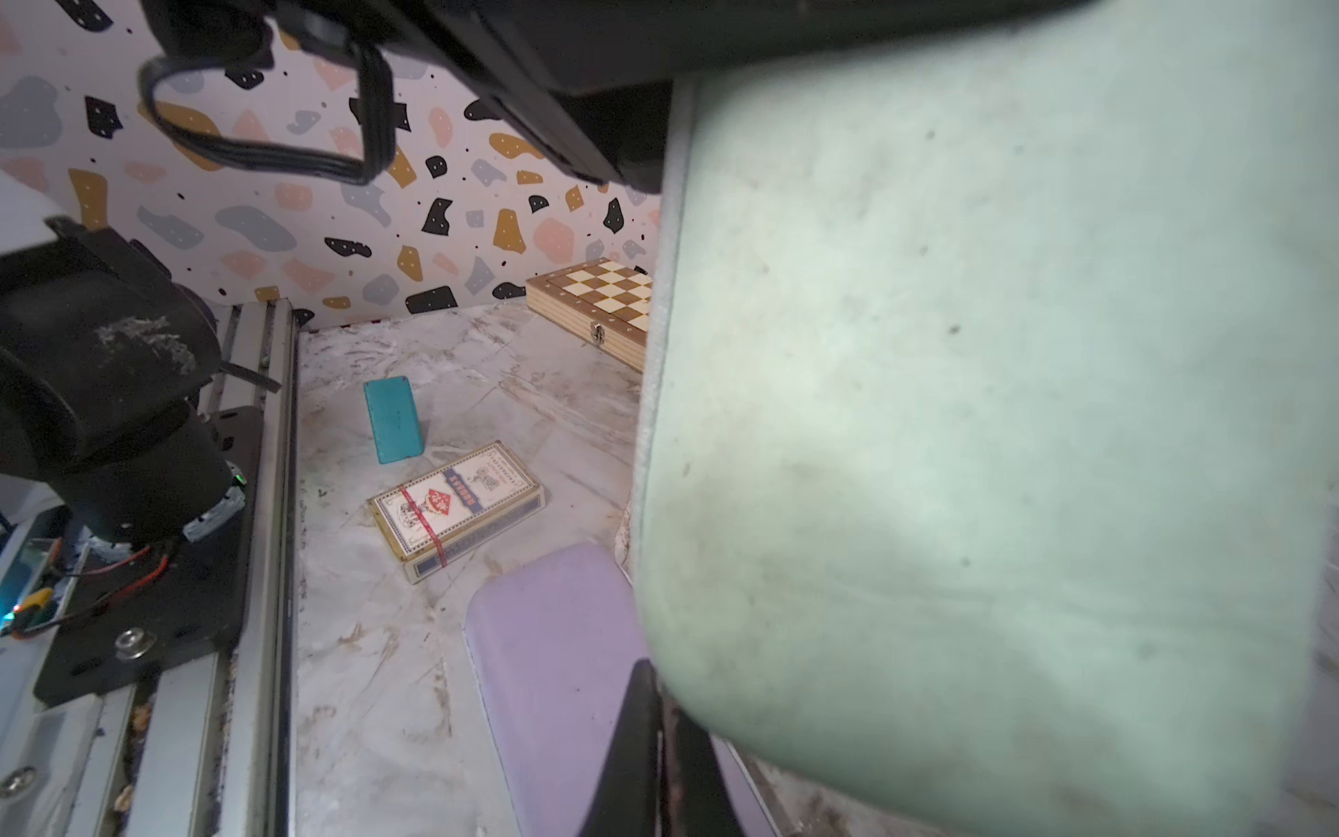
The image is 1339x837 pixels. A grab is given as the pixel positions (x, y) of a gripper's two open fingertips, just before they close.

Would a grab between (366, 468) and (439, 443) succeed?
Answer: No

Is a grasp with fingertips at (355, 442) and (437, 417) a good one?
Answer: Yes

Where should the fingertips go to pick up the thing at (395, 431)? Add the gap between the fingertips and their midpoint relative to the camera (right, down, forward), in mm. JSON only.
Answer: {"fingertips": [[358, 438], [434, 421]], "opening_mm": 52, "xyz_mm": [-197, 10, 352]}

